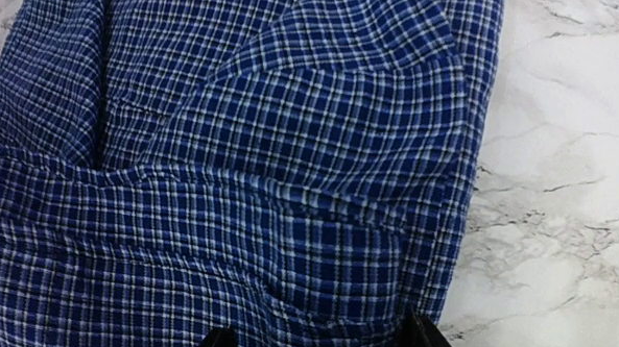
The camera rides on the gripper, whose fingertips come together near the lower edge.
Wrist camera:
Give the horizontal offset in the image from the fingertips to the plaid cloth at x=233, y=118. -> 2.6 centimeters to the left.
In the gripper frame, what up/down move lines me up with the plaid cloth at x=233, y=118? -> The gripper should go 4.8 centimeters up.
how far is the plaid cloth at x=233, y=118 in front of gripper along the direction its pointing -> About 5.5 centimeters, forward only.
